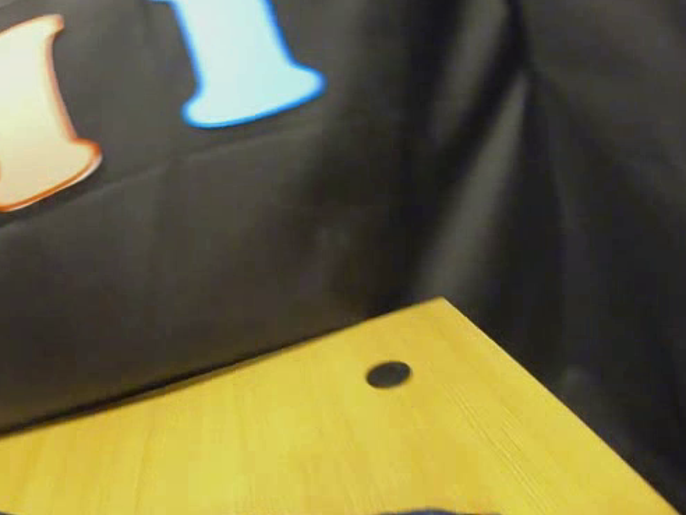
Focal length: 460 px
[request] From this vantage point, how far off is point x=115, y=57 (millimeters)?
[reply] 420 millimeters.
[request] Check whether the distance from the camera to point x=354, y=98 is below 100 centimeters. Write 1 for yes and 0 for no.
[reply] 1
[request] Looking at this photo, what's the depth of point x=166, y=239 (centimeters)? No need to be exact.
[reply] 51 centimeters.
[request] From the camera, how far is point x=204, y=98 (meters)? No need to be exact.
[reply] 0.48 meters.
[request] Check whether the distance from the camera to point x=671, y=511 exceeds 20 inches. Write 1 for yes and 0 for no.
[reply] 0
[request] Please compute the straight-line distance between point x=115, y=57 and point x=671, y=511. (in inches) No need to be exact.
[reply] 29 inches.
